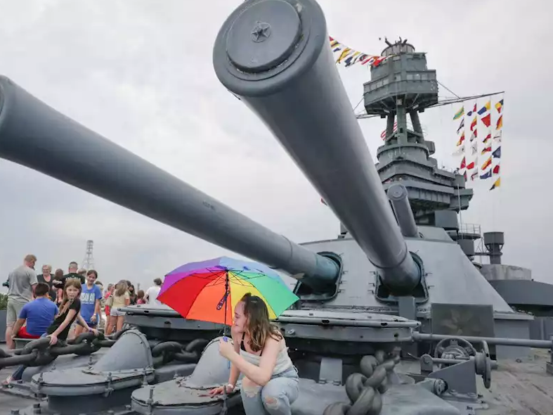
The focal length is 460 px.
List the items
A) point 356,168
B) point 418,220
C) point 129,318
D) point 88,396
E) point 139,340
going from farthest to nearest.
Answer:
point 418,220 → point 129,318 → point 139,340 → point 88,396 → point 356,168

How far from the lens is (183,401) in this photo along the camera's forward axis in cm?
203

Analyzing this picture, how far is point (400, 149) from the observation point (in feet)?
40.9

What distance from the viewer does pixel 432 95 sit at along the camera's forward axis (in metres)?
12.9

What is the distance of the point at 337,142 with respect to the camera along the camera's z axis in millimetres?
1415

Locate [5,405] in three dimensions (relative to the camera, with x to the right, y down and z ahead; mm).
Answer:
(-1672, 1221, 2665)

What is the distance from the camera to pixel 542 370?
541 cm

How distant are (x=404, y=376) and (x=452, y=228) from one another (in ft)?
27.0

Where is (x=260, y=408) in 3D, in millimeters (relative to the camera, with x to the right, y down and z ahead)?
(-77, 926, 2112)

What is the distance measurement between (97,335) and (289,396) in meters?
1.83

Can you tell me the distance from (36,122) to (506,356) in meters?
6.35

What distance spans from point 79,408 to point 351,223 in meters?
1.72

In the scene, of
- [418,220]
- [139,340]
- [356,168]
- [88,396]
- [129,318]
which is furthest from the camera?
[418,220]

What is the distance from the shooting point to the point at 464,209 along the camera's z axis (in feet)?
42.7

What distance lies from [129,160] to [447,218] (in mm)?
10428

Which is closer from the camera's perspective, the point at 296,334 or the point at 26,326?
the point at 296,334

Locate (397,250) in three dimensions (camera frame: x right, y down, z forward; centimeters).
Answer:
(79, 28, 316)

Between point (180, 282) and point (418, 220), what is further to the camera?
point (418, 220)

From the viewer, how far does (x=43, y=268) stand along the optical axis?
267 inches

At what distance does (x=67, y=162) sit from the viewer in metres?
1.41

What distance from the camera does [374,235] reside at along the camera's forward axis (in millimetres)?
2602

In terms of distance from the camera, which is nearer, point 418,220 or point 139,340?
point 139,340

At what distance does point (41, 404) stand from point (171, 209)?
1.55 metres
